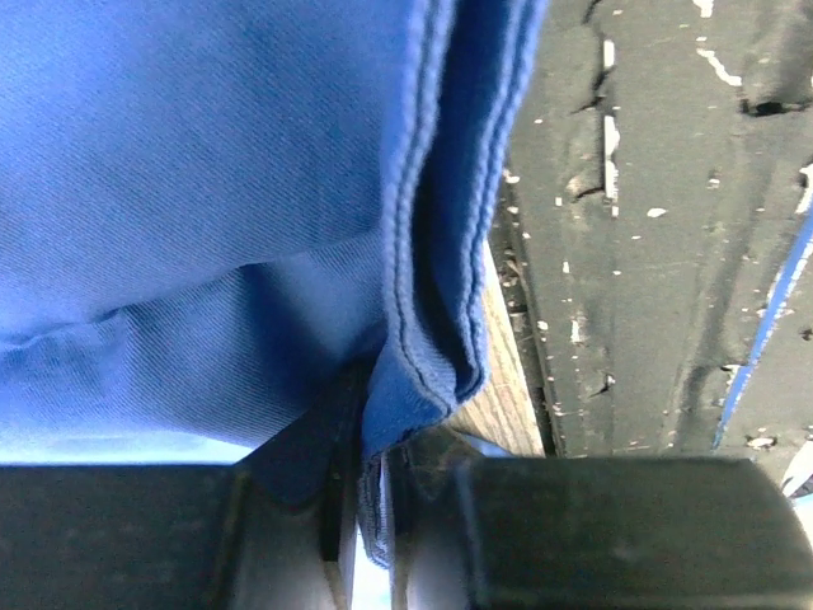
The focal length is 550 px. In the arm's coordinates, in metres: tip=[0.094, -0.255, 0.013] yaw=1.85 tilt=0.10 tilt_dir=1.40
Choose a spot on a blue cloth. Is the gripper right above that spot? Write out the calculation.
Blue cloth: at (168, 187)
Spot straight below the gripper: (368, 360)
Gap right in the picture ≈ -0.032 m
Gap up in the picture ≈ 0.072 m
Picture right, in the arm's axes = (cos(yaw), sin(yaw)) = (cos(1.85), sin(1.85)) = (-0.276, 0.961)
Picture up, in the arm's axes = (-sin(yaw), cos(yaw)) = (-0.961, -0.276)
Move = gap right · picture right + gap up · picture up = -0.032 · (-0.276, 0.961) + 0.072 · (-0.961, -0.276) = (-0.060, -0.051) m
Target = tip + move = (0.094, -0.255) + (-0.060, -0.051) = (0.034, -0.306) m
Length of the move = √((-0.060)² + (-0.051)²) = 0.079 m
Lined up (within 0.02 m)? 0.079 ≥ 0.02, so no
